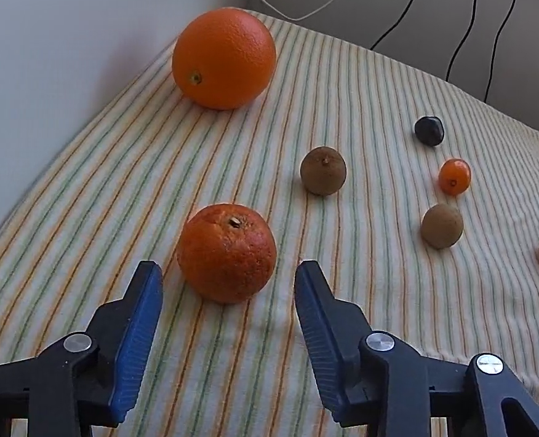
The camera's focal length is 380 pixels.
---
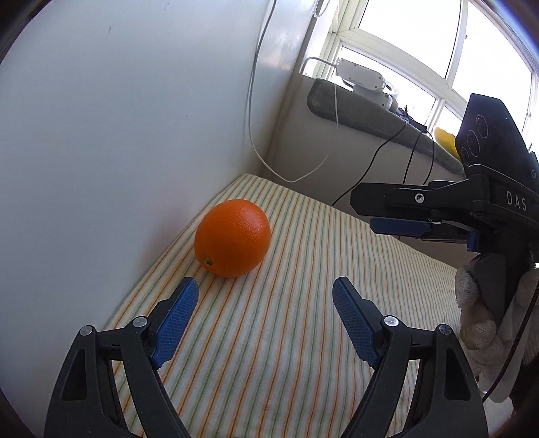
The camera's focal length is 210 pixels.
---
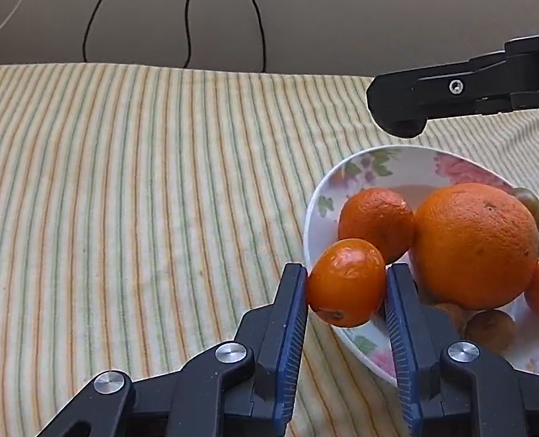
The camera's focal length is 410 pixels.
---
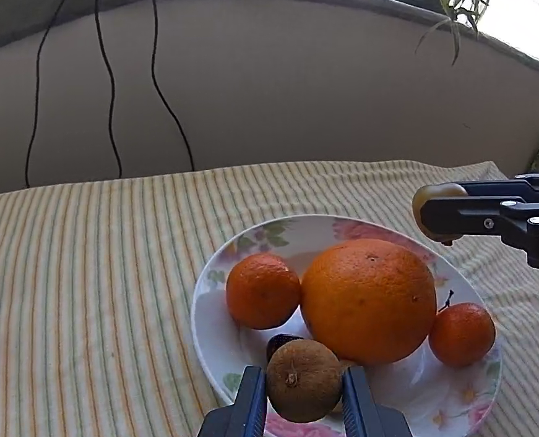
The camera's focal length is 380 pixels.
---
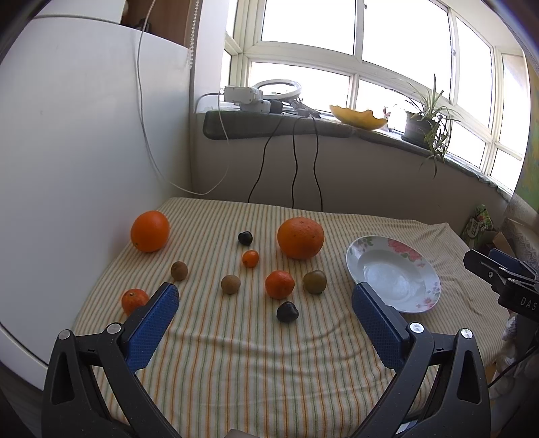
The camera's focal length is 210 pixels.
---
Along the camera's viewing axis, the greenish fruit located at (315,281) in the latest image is 26.5cm out.
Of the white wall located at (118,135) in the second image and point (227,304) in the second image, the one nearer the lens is the white wall located at (118,135) in the second image.
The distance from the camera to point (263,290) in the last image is 27.3cm.
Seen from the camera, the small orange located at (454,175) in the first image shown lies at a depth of 23.4cm.
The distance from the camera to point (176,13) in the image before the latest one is 39.4cm.
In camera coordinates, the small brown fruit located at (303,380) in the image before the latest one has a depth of 10.4cm.
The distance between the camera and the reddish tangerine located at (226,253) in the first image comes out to 13.3cm.
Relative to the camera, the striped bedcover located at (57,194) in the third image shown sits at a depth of 22.2cm.
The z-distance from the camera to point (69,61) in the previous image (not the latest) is 37.5cm.
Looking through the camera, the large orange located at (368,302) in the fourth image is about 16.8cm away.
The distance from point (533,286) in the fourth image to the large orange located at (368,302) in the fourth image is 22.8cm.
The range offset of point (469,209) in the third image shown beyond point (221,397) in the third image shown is 11.0cm.
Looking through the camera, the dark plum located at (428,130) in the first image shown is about 26.7cm away.
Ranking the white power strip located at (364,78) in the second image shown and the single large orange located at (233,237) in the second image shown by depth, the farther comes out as the white power strip.
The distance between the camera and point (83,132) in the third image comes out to 25.1cm.
